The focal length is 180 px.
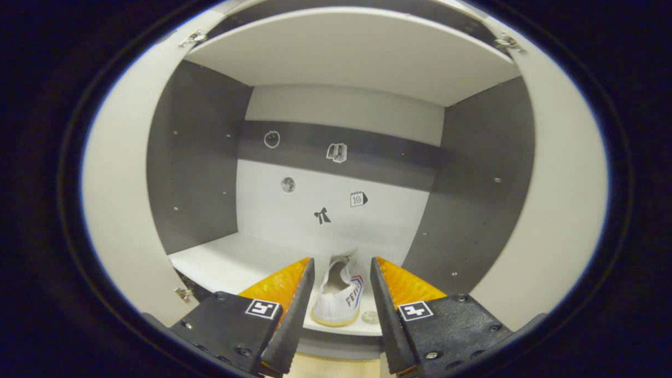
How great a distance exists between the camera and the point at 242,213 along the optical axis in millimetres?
455

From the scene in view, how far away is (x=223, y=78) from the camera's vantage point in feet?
0.831

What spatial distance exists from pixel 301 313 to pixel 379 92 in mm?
435

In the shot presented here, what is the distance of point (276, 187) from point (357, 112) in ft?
0.906

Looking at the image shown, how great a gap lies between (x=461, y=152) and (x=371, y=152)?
0.615ft

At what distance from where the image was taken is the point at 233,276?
25.2cm

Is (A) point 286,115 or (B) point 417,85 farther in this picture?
(A) point 286,115

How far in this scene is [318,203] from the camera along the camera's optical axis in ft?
1.349

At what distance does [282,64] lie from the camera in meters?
0.247

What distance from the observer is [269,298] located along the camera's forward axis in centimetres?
7.7

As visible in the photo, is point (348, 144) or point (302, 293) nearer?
point (302, 293)

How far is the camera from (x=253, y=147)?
0.407 meters

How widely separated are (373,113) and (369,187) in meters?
0.186

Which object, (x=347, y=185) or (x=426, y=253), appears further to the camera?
(x=347, y=185)

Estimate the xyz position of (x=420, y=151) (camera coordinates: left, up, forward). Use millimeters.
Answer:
(-184, 93, 345)

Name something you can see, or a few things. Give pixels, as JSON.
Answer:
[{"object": "shelf", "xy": [372, 329]}]

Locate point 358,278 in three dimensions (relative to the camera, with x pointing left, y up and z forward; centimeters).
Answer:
(-3.9, -17.7, 26.9)

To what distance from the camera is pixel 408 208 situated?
37.6cm
